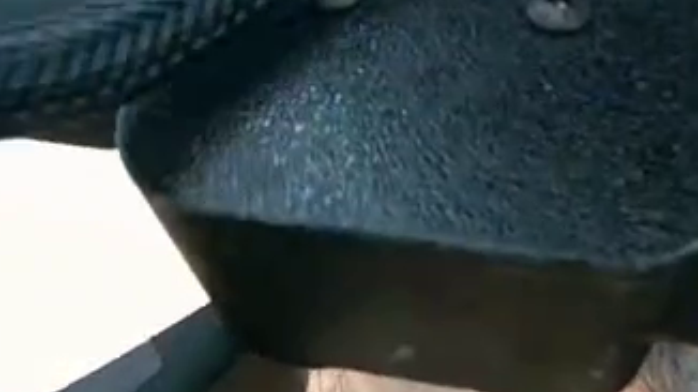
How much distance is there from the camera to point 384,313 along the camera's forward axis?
0.065 meters

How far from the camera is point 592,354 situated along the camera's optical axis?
64mm

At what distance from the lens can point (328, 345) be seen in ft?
0.237

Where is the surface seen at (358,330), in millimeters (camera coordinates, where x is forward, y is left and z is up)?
(69, -1, -13)

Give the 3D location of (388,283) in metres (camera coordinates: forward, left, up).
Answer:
(0.061, -0.004, -0.008)

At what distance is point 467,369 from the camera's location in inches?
2.79

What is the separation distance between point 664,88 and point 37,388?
22.1 cm

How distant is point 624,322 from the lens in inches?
2.31

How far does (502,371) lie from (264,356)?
26 mm

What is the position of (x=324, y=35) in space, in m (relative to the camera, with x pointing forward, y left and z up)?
(0.066, 0.002, 0.015)

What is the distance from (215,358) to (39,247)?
0.713 feet

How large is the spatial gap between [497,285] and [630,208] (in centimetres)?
1.3

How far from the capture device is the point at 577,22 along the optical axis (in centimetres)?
6.3

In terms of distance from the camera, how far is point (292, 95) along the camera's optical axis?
64 millimetres

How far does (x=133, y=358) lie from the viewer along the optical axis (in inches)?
2.90

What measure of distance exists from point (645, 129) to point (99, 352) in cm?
21.1

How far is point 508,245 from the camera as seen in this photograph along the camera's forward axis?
0.179 feet

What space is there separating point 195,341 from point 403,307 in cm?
2.6
